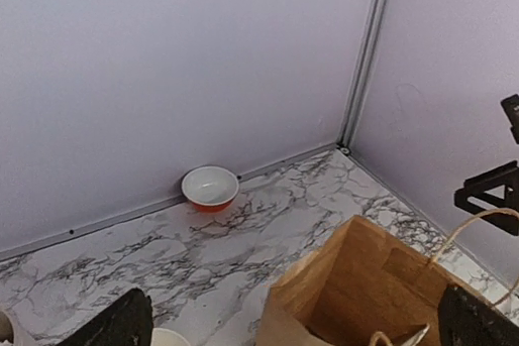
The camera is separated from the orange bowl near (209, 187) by 28.2 in.
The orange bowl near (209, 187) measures 4.6 in across.
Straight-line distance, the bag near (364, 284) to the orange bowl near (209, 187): 17.7 in.
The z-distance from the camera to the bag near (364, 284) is 13.8 in.
